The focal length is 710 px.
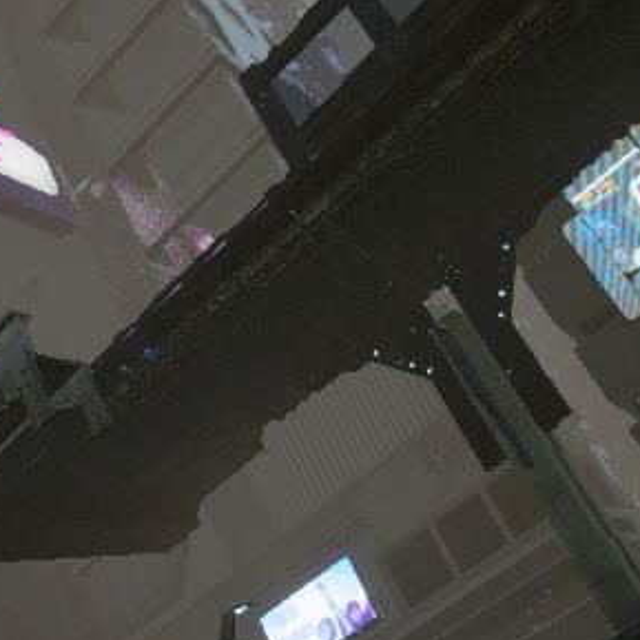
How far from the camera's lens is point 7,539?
17.4 m

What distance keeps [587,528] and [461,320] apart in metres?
5.00

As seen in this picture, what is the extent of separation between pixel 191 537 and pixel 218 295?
21458mm

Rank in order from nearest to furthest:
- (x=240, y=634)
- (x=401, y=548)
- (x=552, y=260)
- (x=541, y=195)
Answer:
(x=541, y=195)
(x=552, y=260)
(x=401, y=548)
(x=240, y=634)

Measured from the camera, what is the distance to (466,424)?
14821 millimetres

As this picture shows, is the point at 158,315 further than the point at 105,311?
No

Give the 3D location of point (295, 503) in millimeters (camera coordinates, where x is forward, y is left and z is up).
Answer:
(30772, 951, -8047)

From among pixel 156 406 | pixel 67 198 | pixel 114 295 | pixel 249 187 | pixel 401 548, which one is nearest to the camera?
pixel 156 406

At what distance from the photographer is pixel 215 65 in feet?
133

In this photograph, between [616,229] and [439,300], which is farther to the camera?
[439,300]

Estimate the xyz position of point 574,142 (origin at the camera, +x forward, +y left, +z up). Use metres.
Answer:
(15.39, -5.61, 3.84)

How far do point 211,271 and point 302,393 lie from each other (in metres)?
5.27

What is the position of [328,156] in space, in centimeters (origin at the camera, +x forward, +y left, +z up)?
(1408, -30, 298)

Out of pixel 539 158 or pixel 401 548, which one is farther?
pixel 401 548

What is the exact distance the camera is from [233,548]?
1265 inches

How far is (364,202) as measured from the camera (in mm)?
14292

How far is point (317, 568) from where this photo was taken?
95.8ft

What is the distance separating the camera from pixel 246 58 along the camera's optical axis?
44291 mm

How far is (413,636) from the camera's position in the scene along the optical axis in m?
26.0

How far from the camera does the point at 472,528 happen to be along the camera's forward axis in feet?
84.8

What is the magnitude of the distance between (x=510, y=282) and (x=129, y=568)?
28.4m

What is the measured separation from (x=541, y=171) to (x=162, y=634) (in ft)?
92.0

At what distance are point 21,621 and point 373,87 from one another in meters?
39.4
